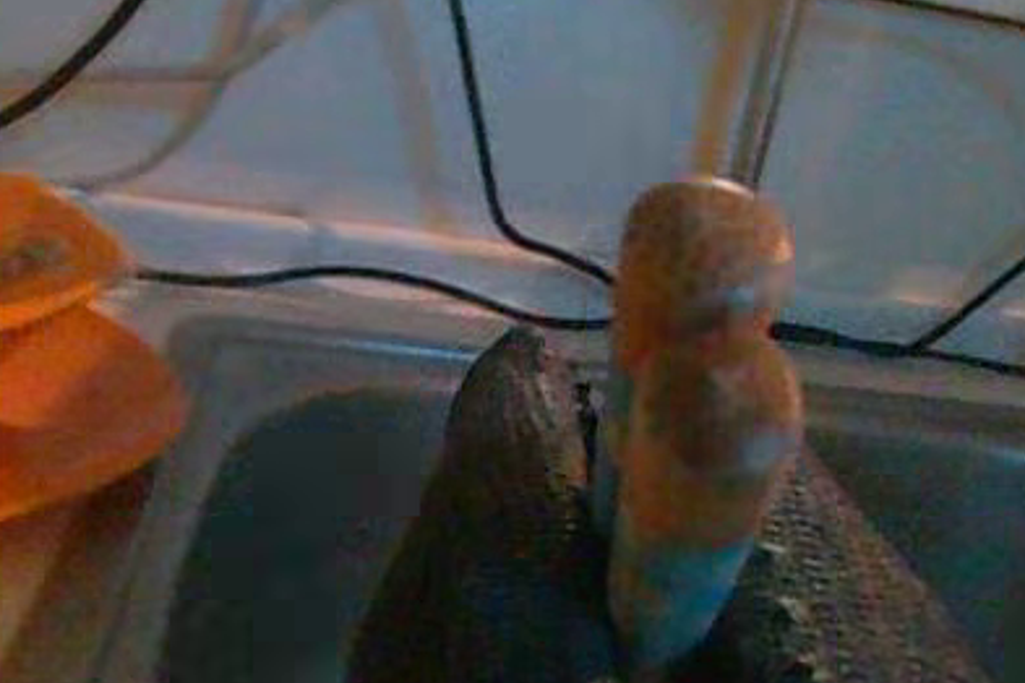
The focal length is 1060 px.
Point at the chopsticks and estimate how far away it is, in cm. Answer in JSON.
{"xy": [692, 387], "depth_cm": 5.6}
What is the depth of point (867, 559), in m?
0.068
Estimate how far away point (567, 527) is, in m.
0.069
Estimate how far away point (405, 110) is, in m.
0.524
